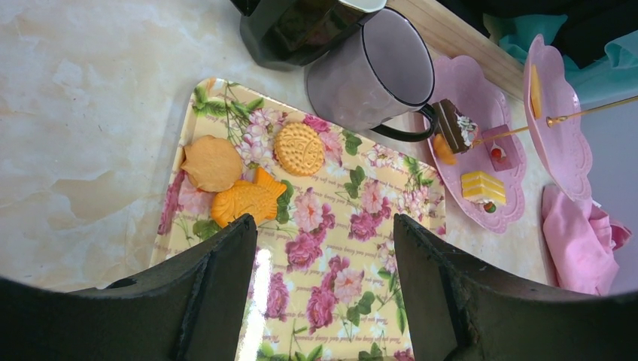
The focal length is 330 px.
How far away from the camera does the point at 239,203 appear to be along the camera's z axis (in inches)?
9.06

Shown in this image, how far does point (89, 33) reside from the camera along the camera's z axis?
0.707 feet

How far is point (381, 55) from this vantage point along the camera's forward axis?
308mm

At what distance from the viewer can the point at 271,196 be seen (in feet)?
0.816

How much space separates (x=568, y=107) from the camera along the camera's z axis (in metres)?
0.436

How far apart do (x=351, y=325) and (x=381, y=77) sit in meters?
0.235

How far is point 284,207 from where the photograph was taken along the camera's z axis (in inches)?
10.64

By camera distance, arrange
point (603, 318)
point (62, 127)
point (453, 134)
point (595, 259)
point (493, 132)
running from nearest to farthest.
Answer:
point (603, 318), point (62, 127), point (453, 134), point (493, 132), point (595, 259)

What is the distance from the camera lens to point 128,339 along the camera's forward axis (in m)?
0.056

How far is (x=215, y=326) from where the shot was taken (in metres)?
0.095

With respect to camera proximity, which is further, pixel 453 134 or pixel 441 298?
pixel 453 134

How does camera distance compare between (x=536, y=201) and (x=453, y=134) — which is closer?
(x=453, y=134)

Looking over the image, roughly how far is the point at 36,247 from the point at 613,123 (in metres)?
0.919

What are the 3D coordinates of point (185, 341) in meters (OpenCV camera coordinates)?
(-0.032, 0.038, 0.075)

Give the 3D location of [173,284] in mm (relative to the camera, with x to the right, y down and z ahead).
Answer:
(-34, 23, 73)

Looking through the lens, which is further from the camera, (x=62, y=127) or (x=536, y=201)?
(x=536, y=201)

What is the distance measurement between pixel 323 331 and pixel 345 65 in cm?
21.9

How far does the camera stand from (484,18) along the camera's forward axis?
1.915ft

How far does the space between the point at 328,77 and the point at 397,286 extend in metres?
0.215

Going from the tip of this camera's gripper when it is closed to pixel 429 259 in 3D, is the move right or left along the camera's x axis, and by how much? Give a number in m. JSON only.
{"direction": "right", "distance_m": 0.032}

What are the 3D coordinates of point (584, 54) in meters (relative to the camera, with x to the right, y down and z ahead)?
(0.409, -0.199, 0.507)

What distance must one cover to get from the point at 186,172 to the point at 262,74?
0.118 m

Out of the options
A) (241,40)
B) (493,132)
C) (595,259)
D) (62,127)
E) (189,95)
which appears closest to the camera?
(62,127)

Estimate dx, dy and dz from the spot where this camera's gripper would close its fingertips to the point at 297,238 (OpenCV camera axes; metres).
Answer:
(-0.022, 0.029, 0.122)

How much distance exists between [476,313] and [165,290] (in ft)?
0.216

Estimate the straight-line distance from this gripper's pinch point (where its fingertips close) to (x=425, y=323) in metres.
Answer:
0.062

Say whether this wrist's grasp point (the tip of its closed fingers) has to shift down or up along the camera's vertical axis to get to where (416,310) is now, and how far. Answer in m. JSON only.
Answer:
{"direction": "down", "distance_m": 0.026}
